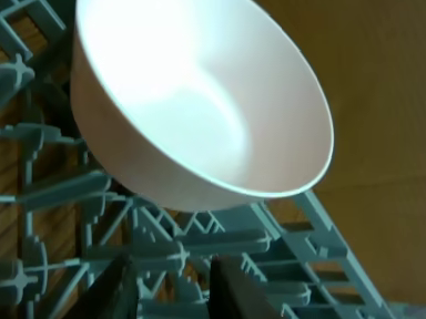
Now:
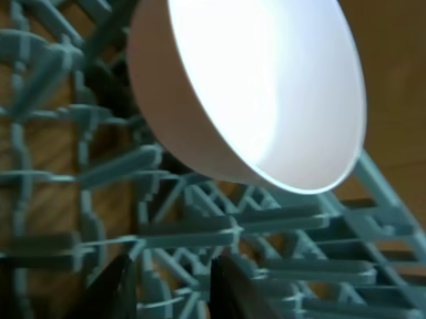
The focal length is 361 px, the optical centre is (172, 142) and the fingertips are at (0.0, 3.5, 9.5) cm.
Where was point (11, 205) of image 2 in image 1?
out of view
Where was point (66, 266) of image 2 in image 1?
[4, 294]
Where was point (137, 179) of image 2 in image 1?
[85, 201]
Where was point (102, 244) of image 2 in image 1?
[44, 269]
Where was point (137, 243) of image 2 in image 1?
[81, 267]
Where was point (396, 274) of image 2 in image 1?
[329, 293]
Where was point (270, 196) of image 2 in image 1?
[215, 220]
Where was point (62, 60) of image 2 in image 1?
[14, 80]
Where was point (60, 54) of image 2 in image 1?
[11, 74]
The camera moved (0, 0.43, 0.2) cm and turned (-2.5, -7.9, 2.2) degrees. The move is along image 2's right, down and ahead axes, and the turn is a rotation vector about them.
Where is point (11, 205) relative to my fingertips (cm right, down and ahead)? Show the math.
Match in image 1: out of view, so can't triangulate
Depth ~ 18.3 cm
Right of the camera = (x - centre x) * depth / focal length = (11 - 172) * 18.3 / 361 = -8.2 cm
Down from the camera = (y - centre y) * depth / focal length = (205 - 142) * 18.3 / 361 = 3.2 cm
Offset = (right, down, depth) - fingertips = (-8.2, 3.2, 18.3) - (0.0, 3.5, 9.5) = (-8.2, -0.3, 8.8) cm
Would closing now pinch that exact spot? no
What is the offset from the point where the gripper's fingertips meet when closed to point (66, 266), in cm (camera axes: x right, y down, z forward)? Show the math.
Match in image 1: (4, 294)
Lens distortion: small
Without the rotation = (4, 294) rotated by (2.5, 7.9, -2.2) degrees = (69, 274)
Disparity in y = 274 - 266 = 8 px, too small to triangulate
Depth ~ 14.7 cm
Right of the camera = (x - centre x) * depth / focal length = (66 - 172) * 14.7 / 361 = -4.3 cm
Down from the camera = (y - centre y) * depth / focal length = (266 - 142) * 14.7 / 361 = 5.0 cm
Offset = (right, down, depth) - fingertips = (-4.3, 5.0, 14.7) - (0.0, 3.5, 9.5) = (-4.3, 1.5, 5.2) cm
Would closing now pinch that exact spot? no
